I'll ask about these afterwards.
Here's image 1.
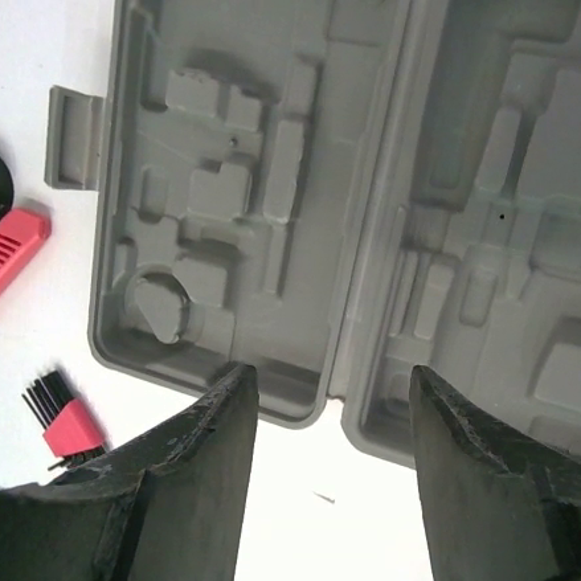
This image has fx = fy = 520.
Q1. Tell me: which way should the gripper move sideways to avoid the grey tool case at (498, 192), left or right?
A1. left

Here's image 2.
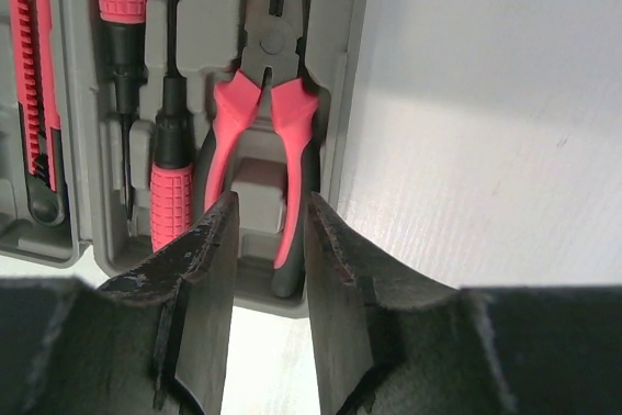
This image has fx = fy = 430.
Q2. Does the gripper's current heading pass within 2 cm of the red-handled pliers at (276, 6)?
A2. no

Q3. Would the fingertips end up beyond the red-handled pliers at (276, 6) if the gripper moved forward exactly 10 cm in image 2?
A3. yes

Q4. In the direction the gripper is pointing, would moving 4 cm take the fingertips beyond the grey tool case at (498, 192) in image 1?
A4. no

